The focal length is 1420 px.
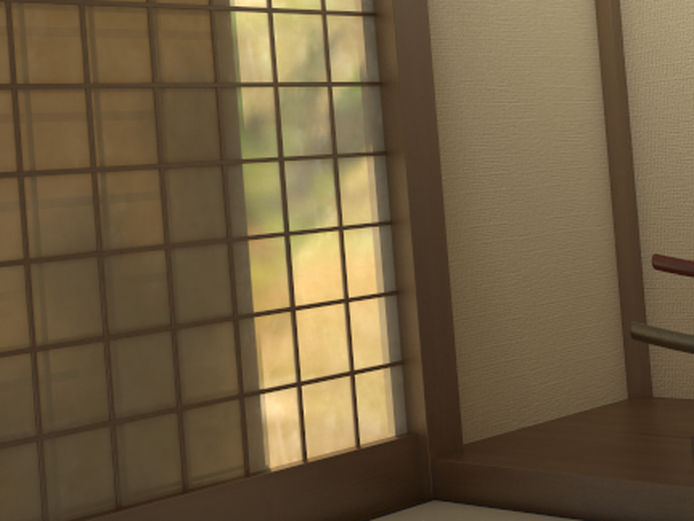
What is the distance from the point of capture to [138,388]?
431 centimetres

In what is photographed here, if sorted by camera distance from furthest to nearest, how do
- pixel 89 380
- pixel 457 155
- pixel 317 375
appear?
1. pixel 457 155
2. pixel 317 375
3. pixel 89 380

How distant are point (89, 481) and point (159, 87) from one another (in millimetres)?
1203

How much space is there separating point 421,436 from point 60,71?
189 cm

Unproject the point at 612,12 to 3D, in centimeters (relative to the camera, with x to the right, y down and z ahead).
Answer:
(112, -105, 600)

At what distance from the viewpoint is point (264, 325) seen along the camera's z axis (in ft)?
15.3

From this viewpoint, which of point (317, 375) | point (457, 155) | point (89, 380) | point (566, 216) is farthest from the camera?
point (566, 216)

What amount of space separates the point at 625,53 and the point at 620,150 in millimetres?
413

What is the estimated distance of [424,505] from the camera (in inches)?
196

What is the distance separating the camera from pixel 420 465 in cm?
513

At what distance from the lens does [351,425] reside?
496cm

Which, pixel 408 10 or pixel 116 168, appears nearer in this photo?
pixel 116 168

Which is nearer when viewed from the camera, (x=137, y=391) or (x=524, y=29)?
(x=137, y=391)

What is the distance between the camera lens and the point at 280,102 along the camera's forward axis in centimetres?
475

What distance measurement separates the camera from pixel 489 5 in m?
5.53

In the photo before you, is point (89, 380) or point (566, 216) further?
point (566, 216)

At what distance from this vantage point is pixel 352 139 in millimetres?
4990

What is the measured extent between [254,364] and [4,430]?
3.10 ft

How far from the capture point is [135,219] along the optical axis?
431 centimetres

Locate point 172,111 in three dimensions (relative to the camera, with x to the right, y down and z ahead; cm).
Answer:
(-55, -46, 442)

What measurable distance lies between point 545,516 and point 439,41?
1775mm

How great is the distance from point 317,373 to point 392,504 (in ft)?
1.83

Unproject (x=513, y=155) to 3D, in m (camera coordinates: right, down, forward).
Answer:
(0.65, -0.41, 5.61)
